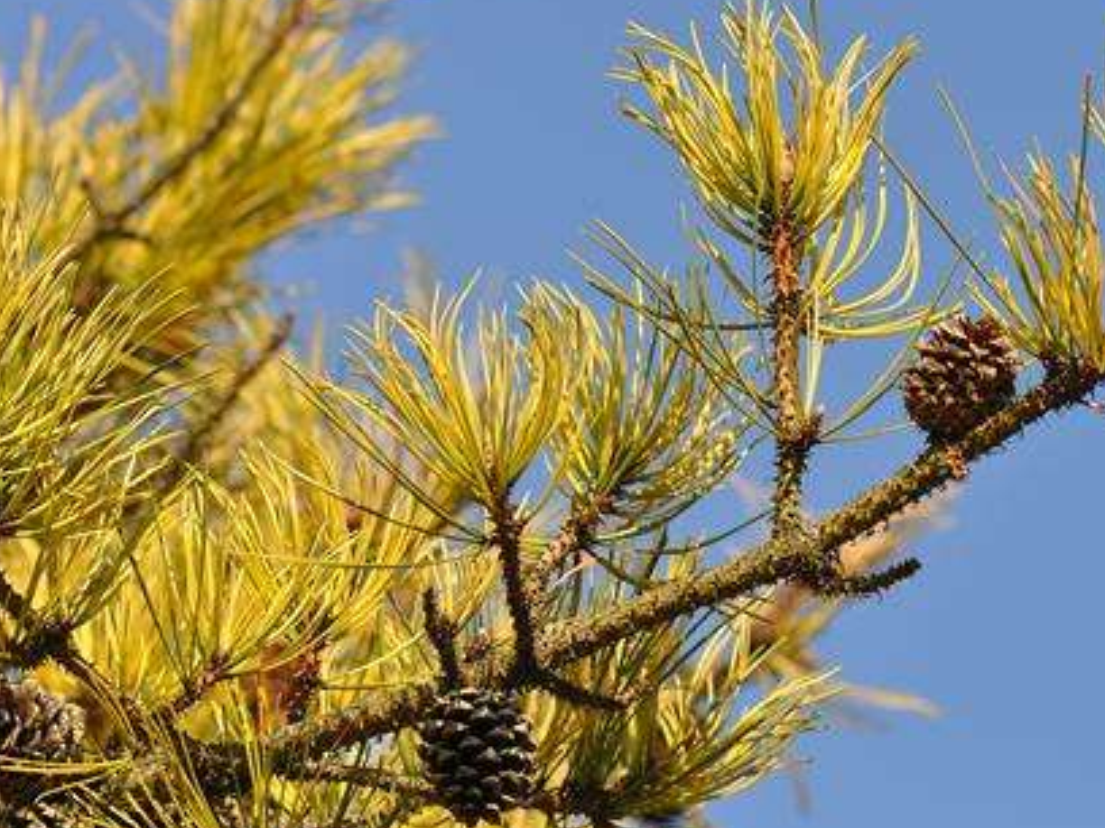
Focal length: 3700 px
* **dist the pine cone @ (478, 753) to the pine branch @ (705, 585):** 10 centimeters
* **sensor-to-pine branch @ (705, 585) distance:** 122 centimeters
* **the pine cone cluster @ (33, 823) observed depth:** 129 centimeters
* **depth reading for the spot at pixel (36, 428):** 125 centimeters
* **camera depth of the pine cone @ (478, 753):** 125 centimeters
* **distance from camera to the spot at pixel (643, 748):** 138 centimeters
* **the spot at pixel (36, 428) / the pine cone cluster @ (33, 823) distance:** 15 centimeters
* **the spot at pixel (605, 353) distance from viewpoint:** 134 centimeters
